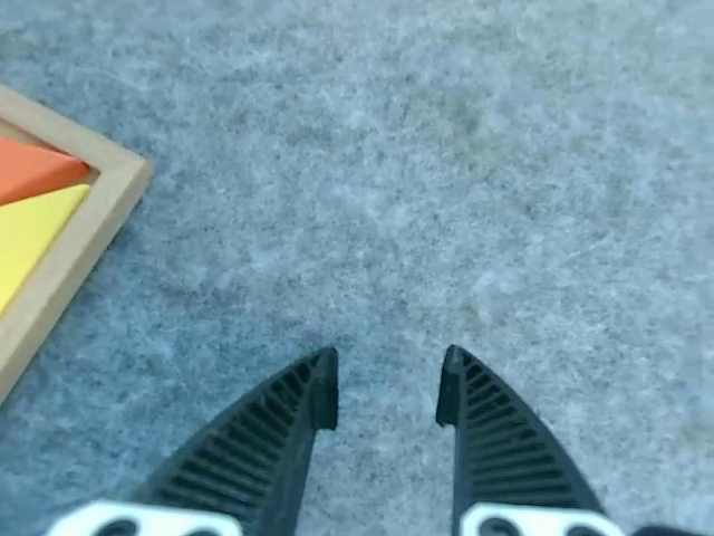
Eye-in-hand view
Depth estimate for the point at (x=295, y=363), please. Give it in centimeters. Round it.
It's roughly 12 centimeters from the lens.

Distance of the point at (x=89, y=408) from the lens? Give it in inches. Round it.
Looks like 5 inches.

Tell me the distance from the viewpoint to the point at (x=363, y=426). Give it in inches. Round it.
5 inches from the camera.

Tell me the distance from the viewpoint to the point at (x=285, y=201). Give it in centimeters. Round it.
The camera is 15 centimeters from the point at (x=285, y=201).

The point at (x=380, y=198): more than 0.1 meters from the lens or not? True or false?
true

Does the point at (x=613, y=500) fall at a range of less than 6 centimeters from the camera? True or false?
false

